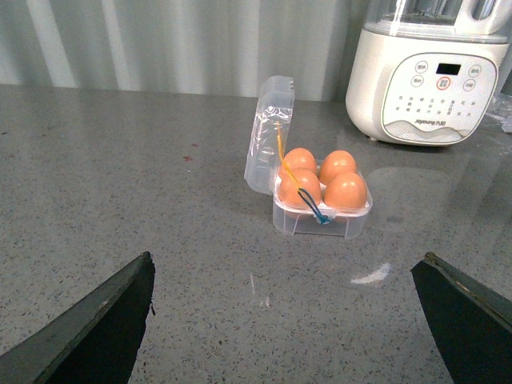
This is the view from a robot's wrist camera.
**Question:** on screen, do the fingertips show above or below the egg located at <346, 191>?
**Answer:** The fingertips appear below the egg located at <346, 191> in the image.

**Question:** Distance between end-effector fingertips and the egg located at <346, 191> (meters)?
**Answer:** Around 0.223 m to the egg located at <346, 191>.

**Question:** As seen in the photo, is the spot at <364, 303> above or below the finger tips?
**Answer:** In the photo, the spot at <364, 303> is below the finger tips.

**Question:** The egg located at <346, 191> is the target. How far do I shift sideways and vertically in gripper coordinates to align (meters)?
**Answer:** It's 0.079 m to the right and 0.080 m down.

